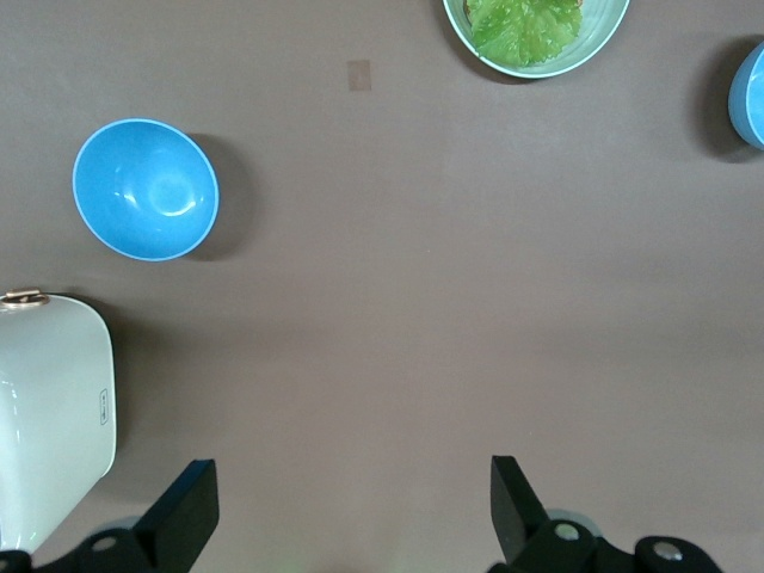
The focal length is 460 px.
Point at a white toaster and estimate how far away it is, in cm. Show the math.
Position in the image: (56, 363)
Edge pixels: (57, 296), (57, 524)
Size in pixels = 524 - 296 = 228 px
Actual size ≈ 22.9 cm
Depth = focal length * actual size / size in pixels = 460 * 22.9 / 228 = 46.2 cm
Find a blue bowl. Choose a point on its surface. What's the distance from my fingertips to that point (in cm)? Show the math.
Where the fingertips would meet: at (356, 466), depth ≈ 16.4 cm
Blue bowl: at (147, 197), depth ≈ 48.6 cm
Ahead = object depth - fingertip depth = 48.6 - 16.4 = 32.2 cm
Right of the fingertips ≈ -24.2 cm
Down from the fingertips ≈ -16.2 cm
Distance = sqrt(ahead^2 + right^2 + down^2) = sqrt(32.2^2 + (-24.2)^2 + (-16.2)^2) = 43.4 cm
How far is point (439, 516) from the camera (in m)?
0.623
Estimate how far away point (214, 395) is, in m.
0.557
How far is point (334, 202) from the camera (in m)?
0.511
